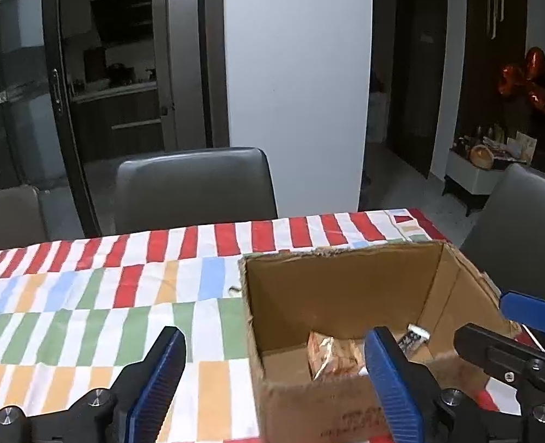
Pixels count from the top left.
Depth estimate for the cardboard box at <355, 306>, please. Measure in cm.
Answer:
roughly 36.3 cm
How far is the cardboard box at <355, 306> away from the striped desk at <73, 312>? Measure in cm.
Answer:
roughly 41.8 cm
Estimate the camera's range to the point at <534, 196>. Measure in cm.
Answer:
roughly 64.0 cm
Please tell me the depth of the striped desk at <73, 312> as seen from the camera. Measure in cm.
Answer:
roughly 44.2 cm
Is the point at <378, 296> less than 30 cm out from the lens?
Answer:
no
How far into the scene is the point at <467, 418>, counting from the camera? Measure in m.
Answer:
roughly 0.062 m
